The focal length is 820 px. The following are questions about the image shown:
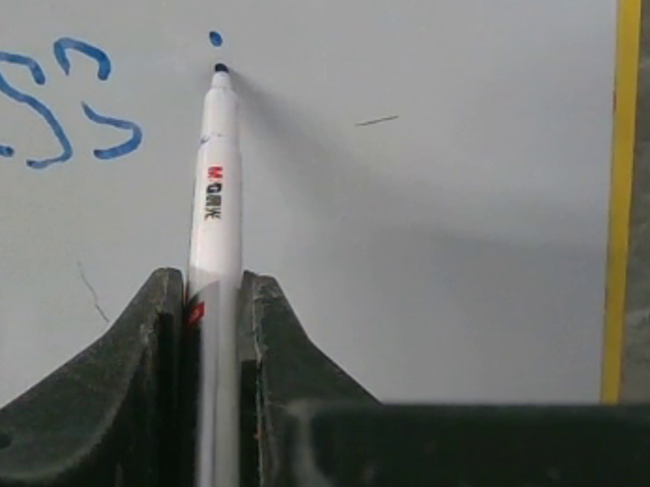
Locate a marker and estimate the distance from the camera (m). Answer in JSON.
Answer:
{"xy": [216, 188], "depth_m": 0.163}

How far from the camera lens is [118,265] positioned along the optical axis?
0.724 feet

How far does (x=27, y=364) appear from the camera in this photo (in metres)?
0.23

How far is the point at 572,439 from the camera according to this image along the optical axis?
36 millimetres

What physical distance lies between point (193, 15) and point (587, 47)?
101mm

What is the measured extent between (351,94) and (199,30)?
4.2 cm

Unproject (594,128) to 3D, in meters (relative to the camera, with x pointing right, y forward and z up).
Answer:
(0.073, 0.226, 0.032)

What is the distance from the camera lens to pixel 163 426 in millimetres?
112

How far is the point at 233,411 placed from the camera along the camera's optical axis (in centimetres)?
11.8

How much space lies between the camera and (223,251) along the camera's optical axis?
14.9cm

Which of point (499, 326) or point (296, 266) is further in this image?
point (499, 326)

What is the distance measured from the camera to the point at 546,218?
9.45 inches

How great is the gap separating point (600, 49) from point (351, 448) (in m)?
0.20

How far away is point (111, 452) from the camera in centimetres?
7.6

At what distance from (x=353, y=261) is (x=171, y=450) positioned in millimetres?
127

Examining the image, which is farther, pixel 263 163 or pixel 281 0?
pixel 263 163

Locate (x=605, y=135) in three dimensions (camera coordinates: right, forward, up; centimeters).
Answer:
(7.6, 22.8, 3.0)

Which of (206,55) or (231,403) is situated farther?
(206,55)
